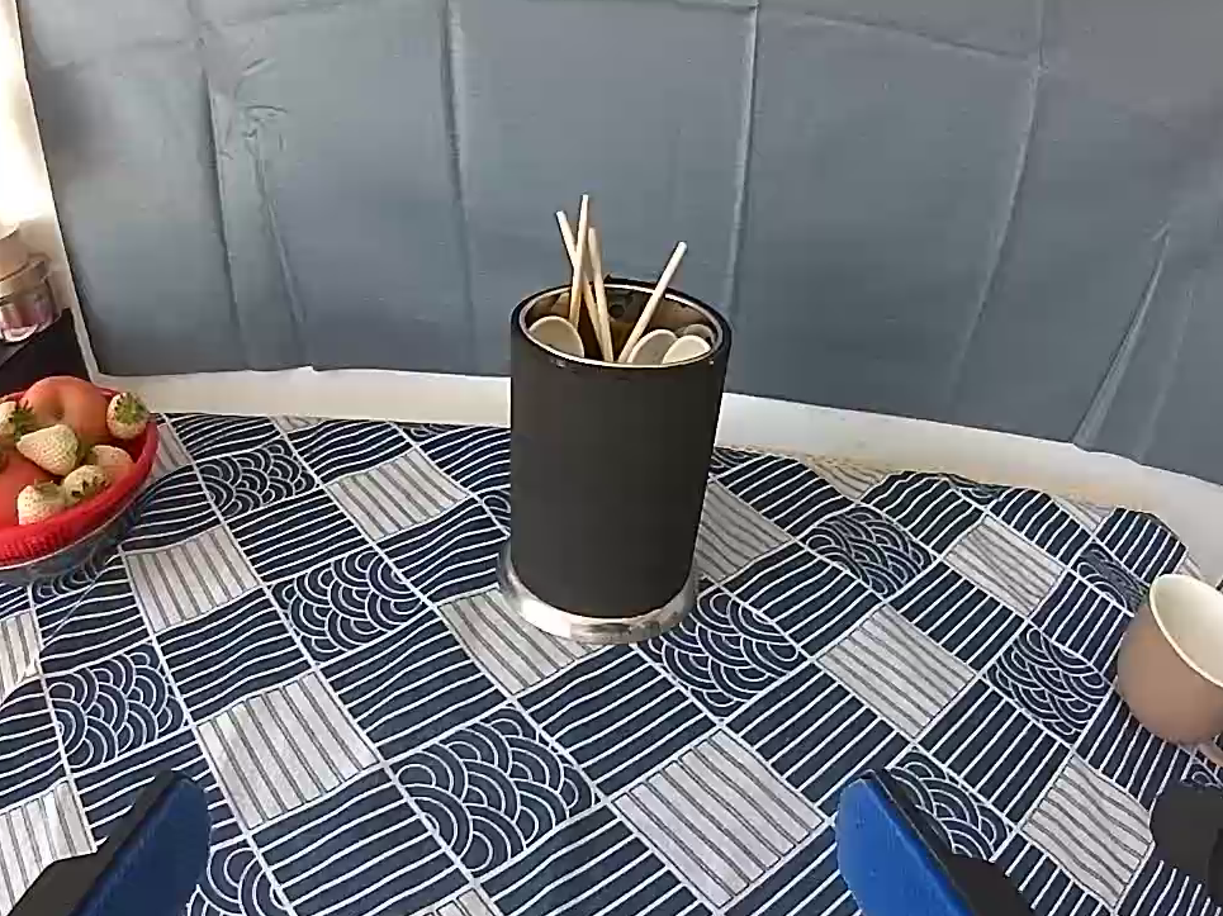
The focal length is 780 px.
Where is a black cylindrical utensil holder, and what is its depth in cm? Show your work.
Pixel: (614, 475)
Endpoints: (511, 463), (709, 470)
Apparent size = sqrt((709 - 511)^2 + (470 - 463)^2) = 198 px
Actual size ≈ 9.9 cm
Depth = focal length * actual size / apparent size = 780 * 9.9 / 198 = 39.0 cm
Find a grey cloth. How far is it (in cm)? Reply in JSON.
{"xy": [649, 51], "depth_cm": 43.7}
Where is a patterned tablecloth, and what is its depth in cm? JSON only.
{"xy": [472, 836], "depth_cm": 33.5}
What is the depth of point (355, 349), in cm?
63.0
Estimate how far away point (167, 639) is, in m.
0.419
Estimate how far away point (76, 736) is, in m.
0.362
